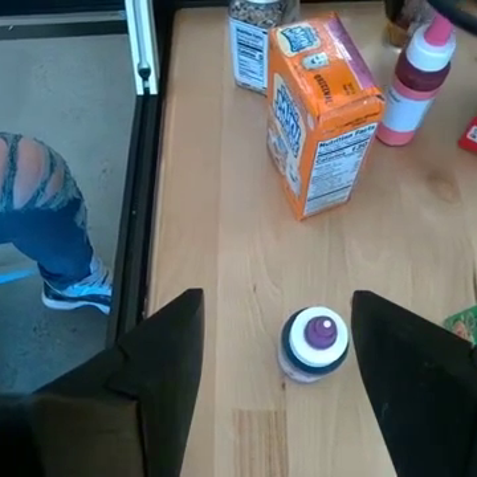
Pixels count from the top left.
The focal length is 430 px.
Prompt: Is the gripper pointing at the orange box at (321, 113) tightly enough, meaning within 3 cm?
Response: No

Prompt: I'd like to know the vertical offset, gripper frame, from my fingers' line to the violet-capped bottle at (317, 337). Round it.
Response: 6 cm down

Prompt: Does the violet-capped bottle at (317, 337) lie on the left-hand or right-hand side of the gripper?
Response: Right

Prompt: How much further along its pointing direction must the tool tip go to reach the level of the orange box at (321, 113)? Round it.
Response: Approx. 13 cm

